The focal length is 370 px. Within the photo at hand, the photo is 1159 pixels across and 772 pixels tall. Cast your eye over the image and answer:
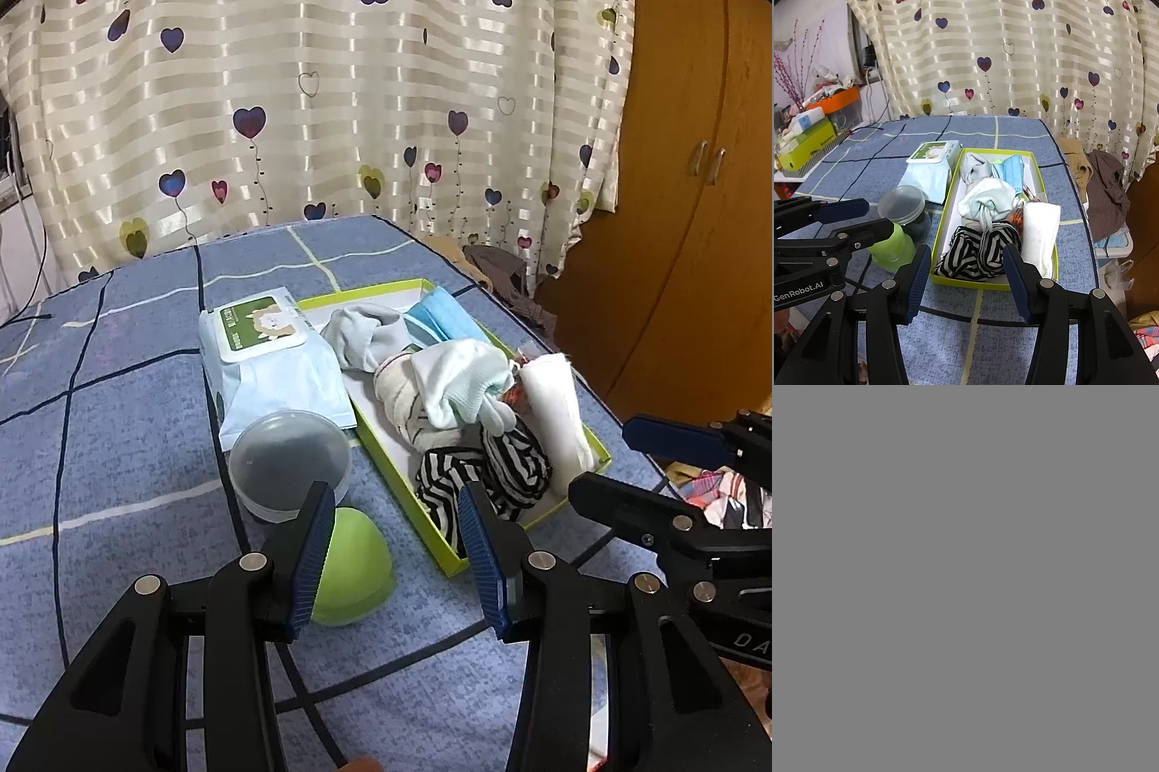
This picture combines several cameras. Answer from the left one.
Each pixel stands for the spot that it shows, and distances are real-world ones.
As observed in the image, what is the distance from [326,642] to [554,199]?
103.1 centimetres

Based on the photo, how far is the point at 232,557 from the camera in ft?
0.66

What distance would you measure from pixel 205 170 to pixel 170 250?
0.16 metres

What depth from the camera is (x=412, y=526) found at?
232 millimetres

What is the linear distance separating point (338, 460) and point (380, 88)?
691 millimetres

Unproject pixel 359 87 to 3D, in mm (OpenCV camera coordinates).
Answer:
(-54, -572, 523)

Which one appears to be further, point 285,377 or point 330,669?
point 285,377

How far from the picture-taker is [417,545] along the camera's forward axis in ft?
0.73

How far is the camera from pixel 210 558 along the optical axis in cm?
19.8

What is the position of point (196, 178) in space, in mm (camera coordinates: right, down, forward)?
(-327, -359, 494)

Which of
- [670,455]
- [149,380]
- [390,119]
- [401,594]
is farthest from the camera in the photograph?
[390,119]

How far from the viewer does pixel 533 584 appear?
0.231 ft

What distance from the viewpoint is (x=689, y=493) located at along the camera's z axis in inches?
24.17

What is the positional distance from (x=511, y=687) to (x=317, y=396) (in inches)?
8.97

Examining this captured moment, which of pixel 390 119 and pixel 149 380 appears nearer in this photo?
pixel 149 380

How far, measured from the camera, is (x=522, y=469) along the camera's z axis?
22.3cm

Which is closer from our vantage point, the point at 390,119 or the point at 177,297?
the point at 177,297

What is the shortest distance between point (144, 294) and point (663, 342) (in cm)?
114.2

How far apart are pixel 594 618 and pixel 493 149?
96.3 cm

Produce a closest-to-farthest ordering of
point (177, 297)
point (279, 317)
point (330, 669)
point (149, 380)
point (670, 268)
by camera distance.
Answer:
point (330, 669) < point (279, 317) < point (149, 380) < point (177, 297) < point (670, 268)

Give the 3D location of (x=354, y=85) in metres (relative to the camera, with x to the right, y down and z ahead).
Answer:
(-0.062, -0.572, 0.519)

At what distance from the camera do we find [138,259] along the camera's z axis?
1.657 feet

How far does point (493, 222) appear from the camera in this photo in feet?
3.00
